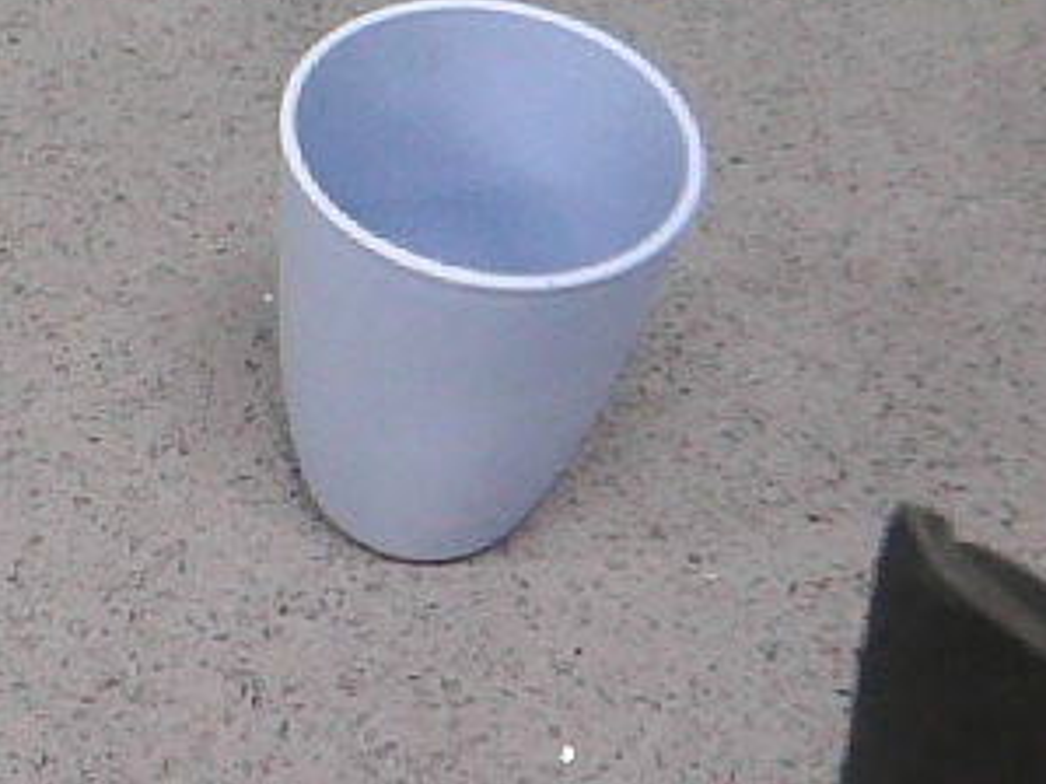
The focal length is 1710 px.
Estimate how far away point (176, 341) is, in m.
0.409
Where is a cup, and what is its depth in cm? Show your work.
Position in the image: (495, 180)
Edges: (493, 1), (493, 544)
Span in the image = 544 - 1 = 543 px
Actual span ≈ 11.4 cm
Depth = focal length × actual span / span in the image = 1710 × 11.4 / 543 = 35.9 cm
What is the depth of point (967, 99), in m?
0.493
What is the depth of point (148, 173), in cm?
44.8
